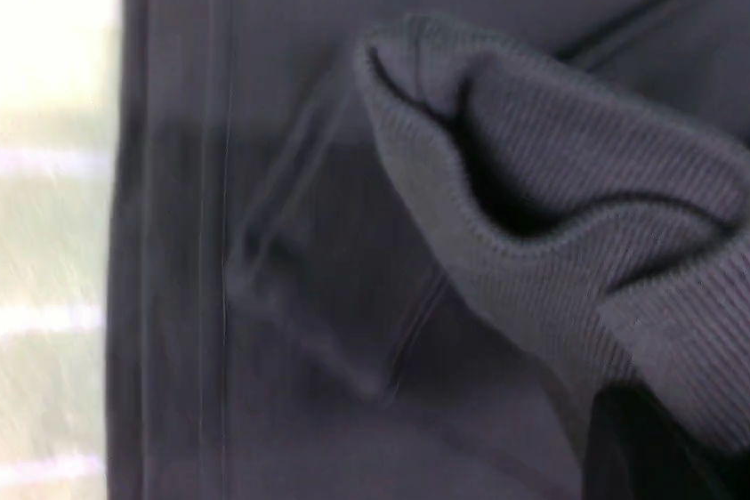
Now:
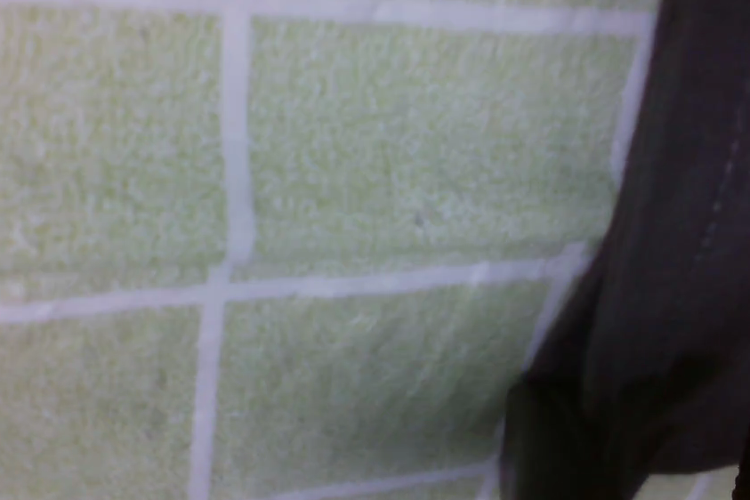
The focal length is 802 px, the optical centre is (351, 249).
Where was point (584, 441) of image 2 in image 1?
on the gripper
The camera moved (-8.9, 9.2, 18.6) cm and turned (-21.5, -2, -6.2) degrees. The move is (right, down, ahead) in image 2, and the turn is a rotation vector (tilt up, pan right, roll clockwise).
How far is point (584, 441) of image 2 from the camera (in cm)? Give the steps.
Match in image 1: it moves with the camera, so can't triangulate
Depth by eye ≈ 10.1 cm
